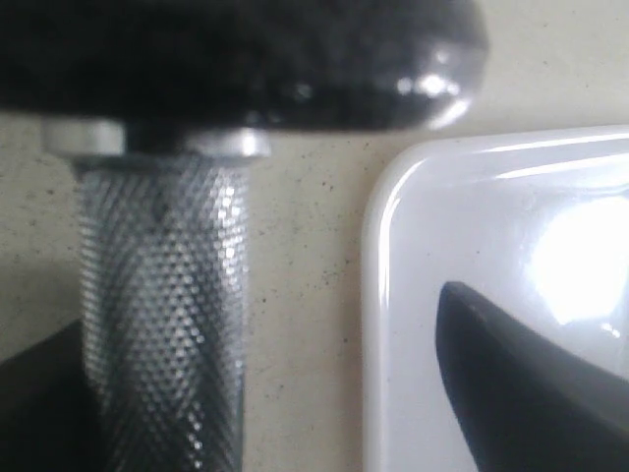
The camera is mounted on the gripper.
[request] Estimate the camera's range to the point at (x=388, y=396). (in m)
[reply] 0.14
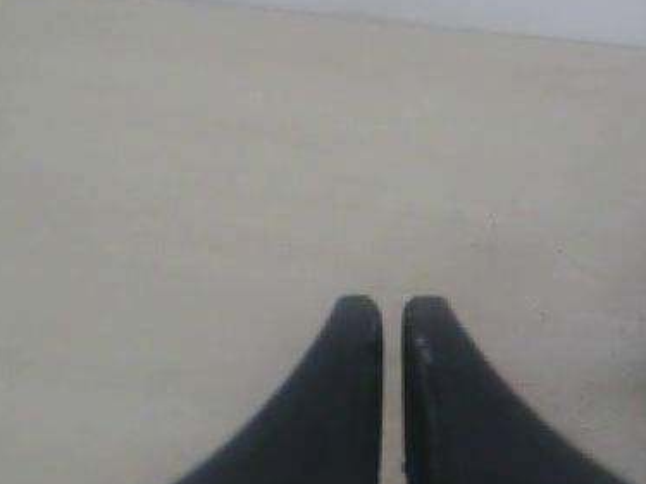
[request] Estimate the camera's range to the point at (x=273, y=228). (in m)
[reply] 0.41
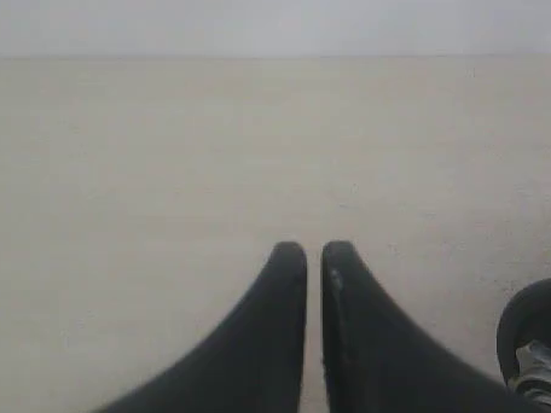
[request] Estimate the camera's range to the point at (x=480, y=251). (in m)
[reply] 0.37
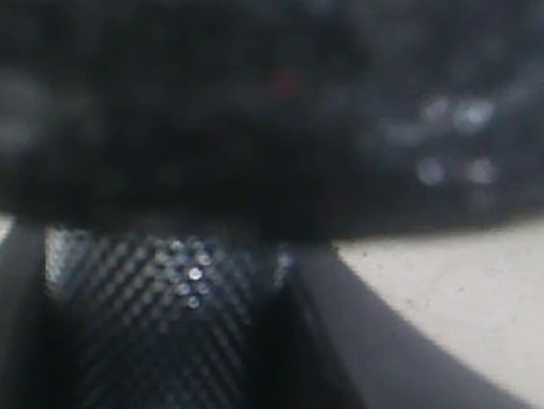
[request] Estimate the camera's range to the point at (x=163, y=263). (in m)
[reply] 0.09
